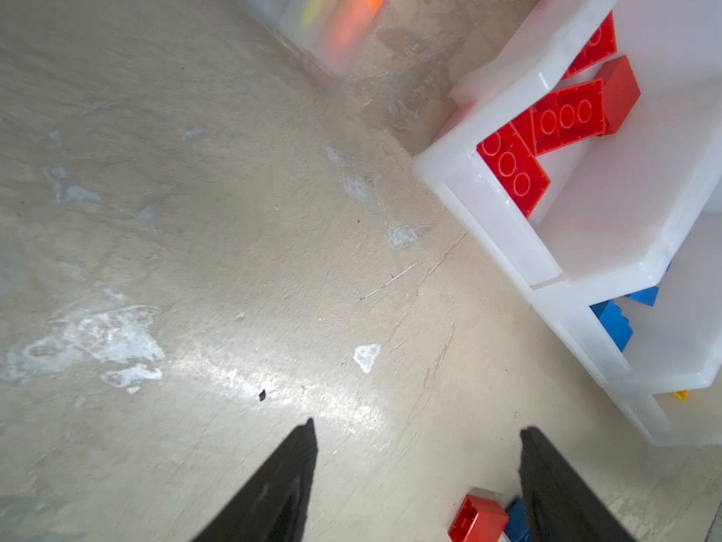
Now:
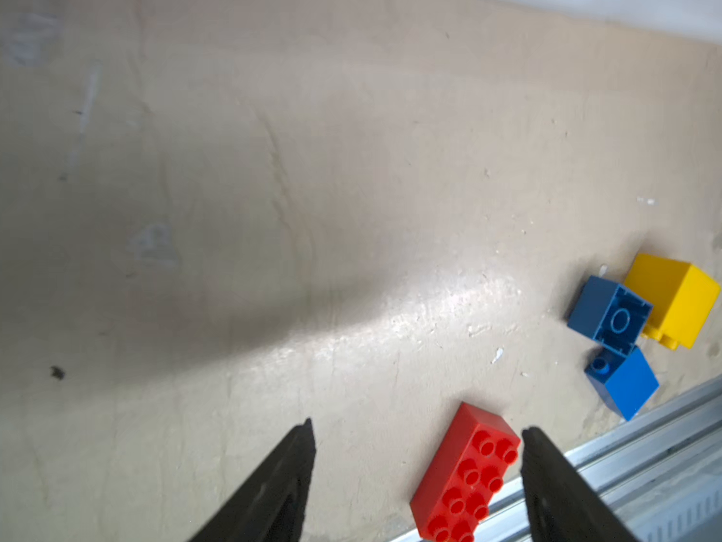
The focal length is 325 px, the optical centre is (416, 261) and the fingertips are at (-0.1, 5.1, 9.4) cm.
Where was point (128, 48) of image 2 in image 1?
[431, 265]
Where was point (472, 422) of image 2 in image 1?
out of view
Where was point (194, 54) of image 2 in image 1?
[451, 284]
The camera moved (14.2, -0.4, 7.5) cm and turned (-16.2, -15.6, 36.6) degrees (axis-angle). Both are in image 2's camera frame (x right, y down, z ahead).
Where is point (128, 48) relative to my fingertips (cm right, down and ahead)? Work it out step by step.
Match in image 1: (431, 265)
Lens distortion: small
With the camera's turn undone = (431, 265) rotated by (16.2, 15.6, -36.6) degrees = (489, 134)
Shift in x = 489 - 128 = 361 px
Pixels from centre = 489 - 416 = 73 px
Depth = (focal length * move right - pixels from centre * move ahead) / shift = (325 * 14.2 - 73 * 7.5) / 361 = (4615 - 547.5) / 361 = 4067.5 / 361 = 11.3 cm
Right of the camera ~ -10.0 cm
Down from the camera ~ -7.0 cm
From the fingertips = (right, down, depth) - fingertips = (-10.0, -7.0, 11.3) - (-0.1, 5.1, 9.4) = (-9.9, -12.1, 1.9) cm
Between the fingers? no
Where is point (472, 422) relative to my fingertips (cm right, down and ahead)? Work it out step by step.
Match in image 1: out of view, so can't triangulate
Depth ~ 16.9 cm
Right of the camera ~ 2.9 cm
Down from the camera ~ 7.8 cm
From the fingertips = (right, down, depth) - fingertips = (2.9, 7.8, 16.9) - (-0.1, 5.1, 9.4) = (3.0, 2.7, 7.5) cm
Between the fingers? no
